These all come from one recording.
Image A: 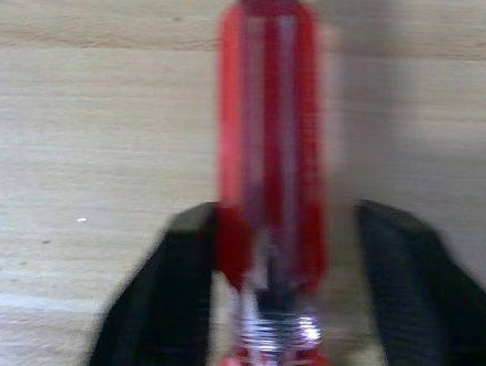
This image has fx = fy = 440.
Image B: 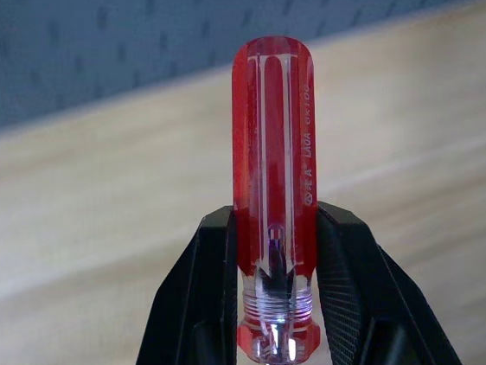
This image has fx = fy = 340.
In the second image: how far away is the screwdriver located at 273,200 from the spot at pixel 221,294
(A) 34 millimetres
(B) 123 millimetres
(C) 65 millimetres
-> A
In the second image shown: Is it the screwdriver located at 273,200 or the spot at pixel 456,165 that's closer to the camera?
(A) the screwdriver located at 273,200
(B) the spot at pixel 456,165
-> A
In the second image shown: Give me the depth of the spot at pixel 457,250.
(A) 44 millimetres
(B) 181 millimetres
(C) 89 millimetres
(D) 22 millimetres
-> B
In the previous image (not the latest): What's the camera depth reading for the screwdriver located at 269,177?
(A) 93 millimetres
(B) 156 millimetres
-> A
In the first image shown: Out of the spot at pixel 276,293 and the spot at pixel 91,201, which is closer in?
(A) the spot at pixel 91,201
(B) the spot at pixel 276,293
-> B
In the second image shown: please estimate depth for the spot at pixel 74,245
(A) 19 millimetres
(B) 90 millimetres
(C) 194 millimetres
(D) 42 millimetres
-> C
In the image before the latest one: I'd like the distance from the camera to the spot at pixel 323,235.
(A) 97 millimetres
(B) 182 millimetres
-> A
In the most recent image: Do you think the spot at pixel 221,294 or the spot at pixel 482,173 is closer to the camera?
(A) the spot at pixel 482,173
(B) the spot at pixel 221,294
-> B
